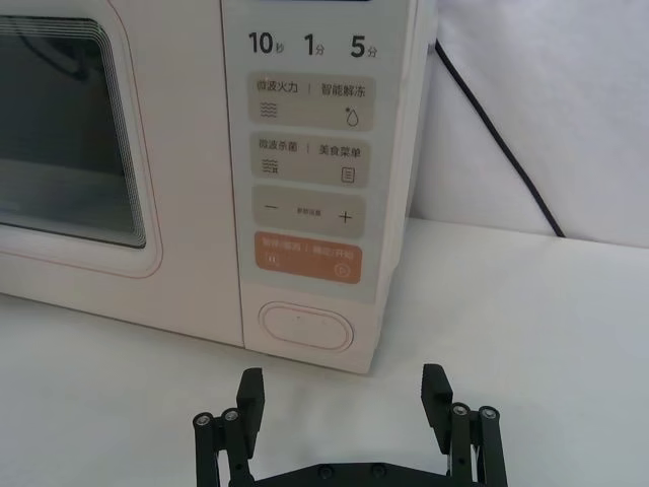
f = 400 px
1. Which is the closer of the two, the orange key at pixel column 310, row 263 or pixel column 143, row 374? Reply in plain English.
That's the orange key at pixel column 310, row 263.
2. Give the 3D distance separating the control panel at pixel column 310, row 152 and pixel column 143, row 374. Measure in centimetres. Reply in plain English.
Roughly 17.8 cm in a straight line.
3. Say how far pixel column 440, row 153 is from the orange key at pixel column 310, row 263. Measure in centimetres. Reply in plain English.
The distance is about 30.8 cm.
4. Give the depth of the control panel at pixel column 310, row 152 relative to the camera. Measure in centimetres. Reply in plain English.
The depth is 18.5 cm.
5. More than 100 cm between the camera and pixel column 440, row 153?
no
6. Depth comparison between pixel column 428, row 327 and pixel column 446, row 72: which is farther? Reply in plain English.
I think pixel column 446, row 72.
